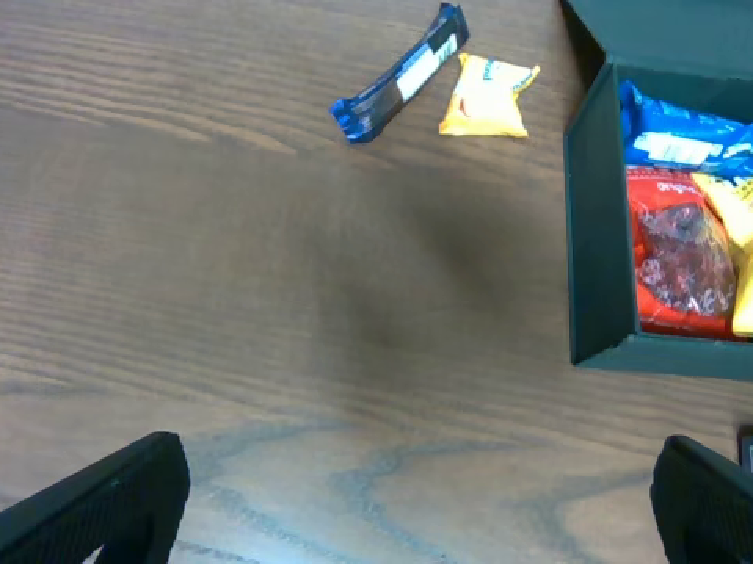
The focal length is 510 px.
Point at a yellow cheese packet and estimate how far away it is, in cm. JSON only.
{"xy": [483, 115], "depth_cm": 36.5}
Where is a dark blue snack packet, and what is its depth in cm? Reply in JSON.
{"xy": [361, 112], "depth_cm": 35.5}
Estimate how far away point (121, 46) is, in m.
0.39
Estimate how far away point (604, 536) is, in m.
0.30
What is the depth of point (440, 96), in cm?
39.5
